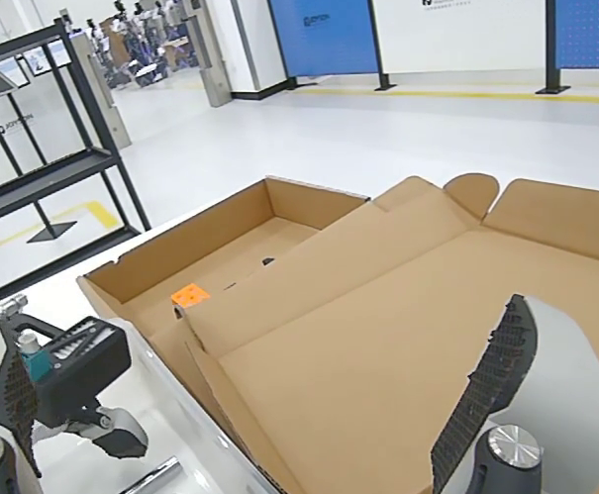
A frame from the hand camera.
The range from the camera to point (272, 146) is 127.9 in.
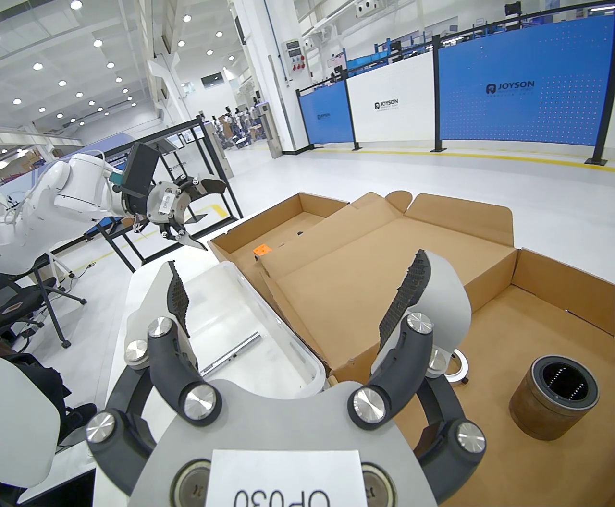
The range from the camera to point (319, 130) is 156.6 in.
